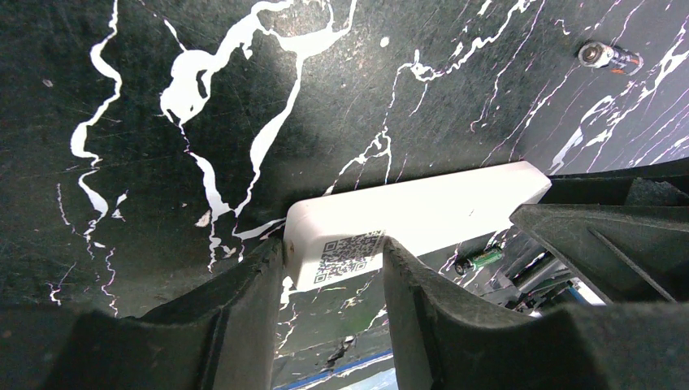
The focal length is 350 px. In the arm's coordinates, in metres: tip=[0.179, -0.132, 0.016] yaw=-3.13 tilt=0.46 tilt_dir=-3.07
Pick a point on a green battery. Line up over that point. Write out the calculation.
Green battery: at (467, 264)
Spot straight below the gripper: (332, 240)
Offset right in the picture ≈ 0.114 m
Offset up in the picture ≈ -0.109 m
Picture right, in the arm's axes = (cos(yaw), sin(yaw)) = (cos(-3.13), sin(-3.13)) = (-1.000, -0.012)
Picture up, in the arm's axes = (-sin(yaw), cos(yaw)) = (0.012, -1.000)
Move = offset right × picture right + offset up × picture up = 0.114 × (-1.000, -0.012) + (-0.109) × (0.012, -1.000) = (-0.115, 0.108) m
Goal = tip + move = (0.179, -0.132) + (-0.115, 0.108) = (0.064, -0.024) m
Length of the move = √((-0.115)² + 0.108²) = 0.158 m
Lined up before moving (within 0.02 m)? 0.158 ≥ 0.02, so no
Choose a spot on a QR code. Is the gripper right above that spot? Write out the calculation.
QR code: at (348, 255)
Spot straight below the gripper: (332, 240)
Offset right in the picture ≈ 0.001 m
Offset up in the picture ≈ 0.004 m
Picture right, in the arm's axes = (cos(yaw), sin(yaw)) = (cos(-3.13), sin(-3.13)) = (-1.000, -0.012)
Picture up, in the arm's axes = (-sin(yaw), cos(yaw)) = (0.012, -1.000)
Move = offset right × picture right + offset up × picture up = 0.001 × (-1.000, -0.012) + 0.004 × (0.012, -1.000) = (-0.001, -0.004) m
Goal = tip + move = (0.179, -0.132) + (-0.001, -0.004) = (0.178, -0.136) m
Length of the move = √((-0.001)² + (-0.004)²) = 0.004 m
Lined up (within 0.02 m)? 0.004 < 0.02, so yes
